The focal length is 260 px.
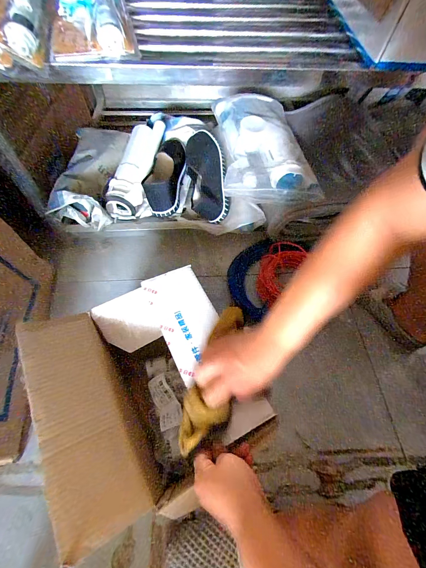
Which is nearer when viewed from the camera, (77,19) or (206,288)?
(77,19)

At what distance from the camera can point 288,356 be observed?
0.345m

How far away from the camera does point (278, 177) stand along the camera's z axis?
613mm

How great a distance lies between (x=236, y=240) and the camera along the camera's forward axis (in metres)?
0.675

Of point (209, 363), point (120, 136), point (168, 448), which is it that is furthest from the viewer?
point (120, 136)

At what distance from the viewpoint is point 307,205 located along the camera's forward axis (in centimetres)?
61.9

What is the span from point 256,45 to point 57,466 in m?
0.782

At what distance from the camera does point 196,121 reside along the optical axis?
2.712 ft

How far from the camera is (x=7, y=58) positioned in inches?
13.49

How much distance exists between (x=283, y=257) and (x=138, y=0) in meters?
0.644

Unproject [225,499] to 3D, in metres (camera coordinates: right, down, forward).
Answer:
(0.014, 0.234, 0.284)

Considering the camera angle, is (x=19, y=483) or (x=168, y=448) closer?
(x=168, y=448)

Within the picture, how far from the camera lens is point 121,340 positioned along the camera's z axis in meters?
0.475

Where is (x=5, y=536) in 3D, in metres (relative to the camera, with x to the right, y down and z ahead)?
(-0.349, 0.425, 0.439)

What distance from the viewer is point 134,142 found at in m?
0.745

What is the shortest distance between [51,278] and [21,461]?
380 millimetres

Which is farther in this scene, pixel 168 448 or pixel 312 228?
pixel 312 228

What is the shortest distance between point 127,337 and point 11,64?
0.426 metres

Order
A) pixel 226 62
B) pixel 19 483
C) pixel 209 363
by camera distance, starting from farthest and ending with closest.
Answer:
pixel 226 62, pixel 19 483, pixel 209 363

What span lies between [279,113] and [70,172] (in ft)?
1.878

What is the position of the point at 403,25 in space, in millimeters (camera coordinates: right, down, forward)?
(269, -365, 370)

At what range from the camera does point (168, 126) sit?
786 millimetres

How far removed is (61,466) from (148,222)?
54.0 centimetres
